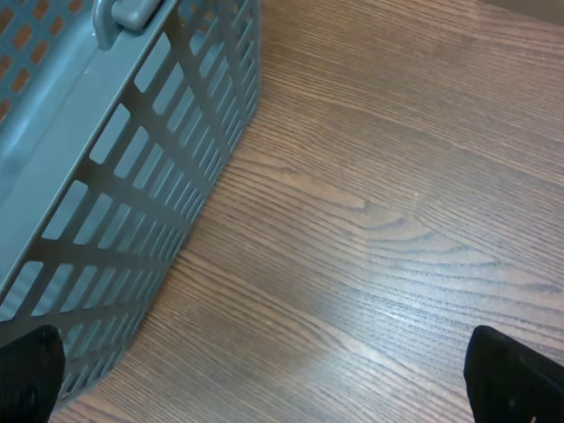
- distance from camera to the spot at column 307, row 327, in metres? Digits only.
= 0.361
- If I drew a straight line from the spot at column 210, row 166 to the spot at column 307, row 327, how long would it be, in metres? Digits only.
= 0.174
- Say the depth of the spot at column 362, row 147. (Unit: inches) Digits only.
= 15.6
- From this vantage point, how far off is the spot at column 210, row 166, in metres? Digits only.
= 0.319
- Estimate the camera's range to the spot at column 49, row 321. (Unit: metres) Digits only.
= 0.176
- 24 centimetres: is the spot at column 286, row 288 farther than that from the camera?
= yes
